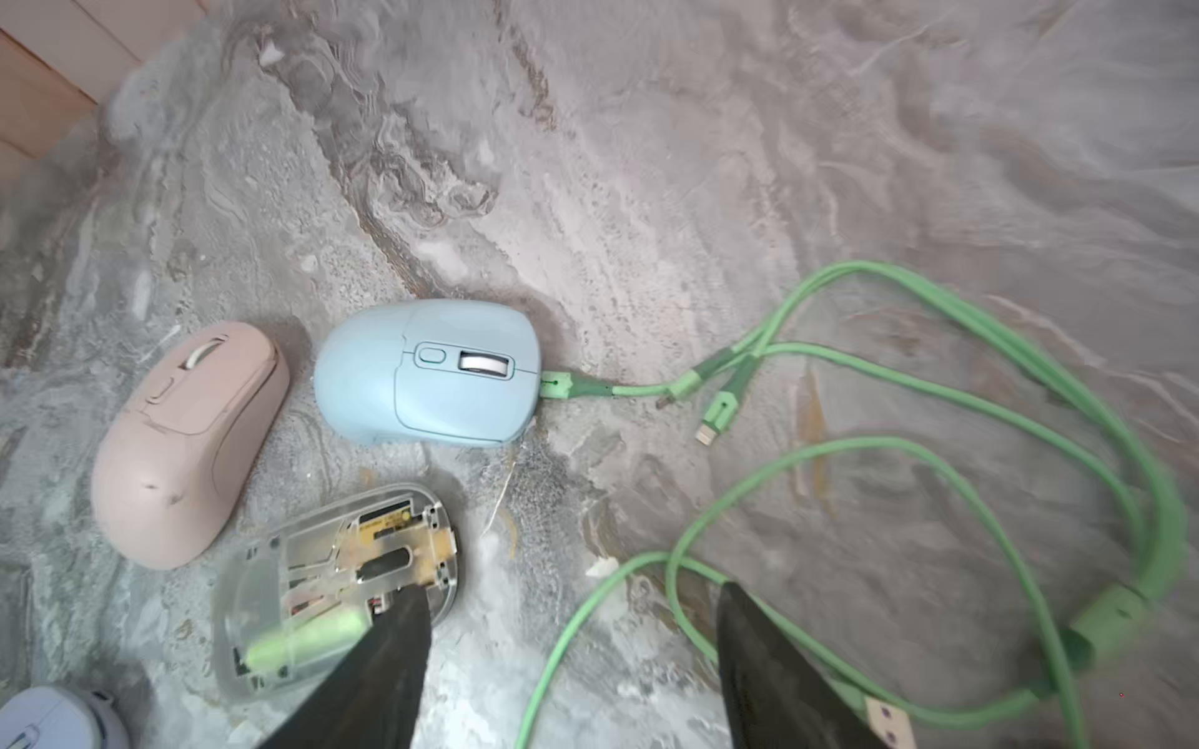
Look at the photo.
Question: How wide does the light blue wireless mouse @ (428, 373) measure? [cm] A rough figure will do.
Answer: ~6 centimeters.

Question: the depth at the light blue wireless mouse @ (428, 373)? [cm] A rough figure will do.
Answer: ~17 centimeters.

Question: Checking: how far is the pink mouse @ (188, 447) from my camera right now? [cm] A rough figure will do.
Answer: ~18 centimeters.

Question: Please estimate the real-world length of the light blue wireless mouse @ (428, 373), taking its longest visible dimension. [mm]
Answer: ~97 millimeters.

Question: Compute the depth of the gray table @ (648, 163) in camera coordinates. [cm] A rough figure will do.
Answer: ~21 centimeters.

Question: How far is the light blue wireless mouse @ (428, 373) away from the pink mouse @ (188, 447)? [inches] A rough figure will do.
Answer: ~4 inches.

